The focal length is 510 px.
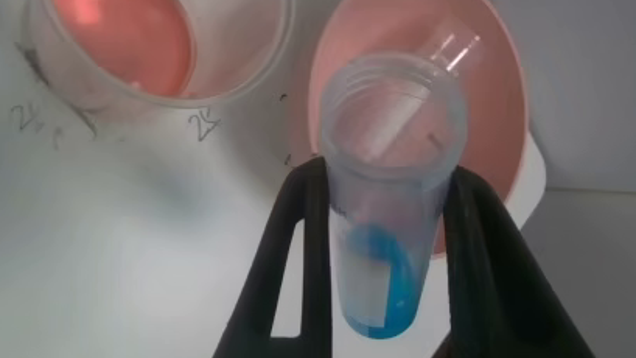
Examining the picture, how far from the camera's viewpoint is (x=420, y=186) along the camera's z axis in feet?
0.369

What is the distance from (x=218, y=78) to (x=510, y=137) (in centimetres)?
17.2

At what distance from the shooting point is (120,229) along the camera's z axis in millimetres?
253

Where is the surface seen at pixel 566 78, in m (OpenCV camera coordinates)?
(0.176, -0.071, 0.351)

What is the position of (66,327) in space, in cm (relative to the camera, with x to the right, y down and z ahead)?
(-11.9, 7.1, 24.1)

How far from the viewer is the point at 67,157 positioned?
24.0 centimetres

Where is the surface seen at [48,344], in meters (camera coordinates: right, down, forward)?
(-0.125, 0.078, 0.237)

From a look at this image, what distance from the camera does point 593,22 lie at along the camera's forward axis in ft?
1.016

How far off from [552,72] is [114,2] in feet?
0.940

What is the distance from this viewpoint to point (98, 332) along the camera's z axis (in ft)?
0.814

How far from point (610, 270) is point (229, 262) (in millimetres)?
378

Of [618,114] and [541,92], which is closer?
[618,114]

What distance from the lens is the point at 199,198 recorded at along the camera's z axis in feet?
0.893

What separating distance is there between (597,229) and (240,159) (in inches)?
13.20

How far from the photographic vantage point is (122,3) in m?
0.249

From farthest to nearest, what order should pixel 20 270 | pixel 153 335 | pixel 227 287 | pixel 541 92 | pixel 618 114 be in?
pixel 541 92 → pixel 618 114 → pixel 227 287 → pixel 153 335 → pixel 20 270

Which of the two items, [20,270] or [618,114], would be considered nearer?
[20,270]

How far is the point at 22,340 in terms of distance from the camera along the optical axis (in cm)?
23.2

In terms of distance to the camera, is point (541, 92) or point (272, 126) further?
point (541, 92)

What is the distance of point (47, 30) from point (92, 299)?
0.126 metres

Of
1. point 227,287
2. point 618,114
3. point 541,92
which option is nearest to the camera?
point 227,287

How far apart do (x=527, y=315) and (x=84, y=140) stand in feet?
0.724

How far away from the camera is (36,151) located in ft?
0.768
